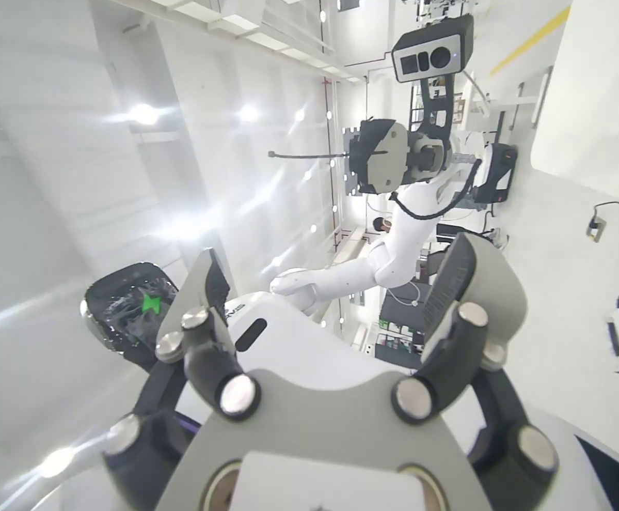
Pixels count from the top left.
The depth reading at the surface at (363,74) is 6.54 metres.
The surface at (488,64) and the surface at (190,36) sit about 5.20 metres from each other.
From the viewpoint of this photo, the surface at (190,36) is 3.95 metres away.
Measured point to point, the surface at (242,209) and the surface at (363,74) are 5.72 metres apart.
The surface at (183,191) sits 4.57 metres from the camera.
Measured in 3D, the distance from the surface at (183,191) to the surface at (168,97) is 1.65 metres.
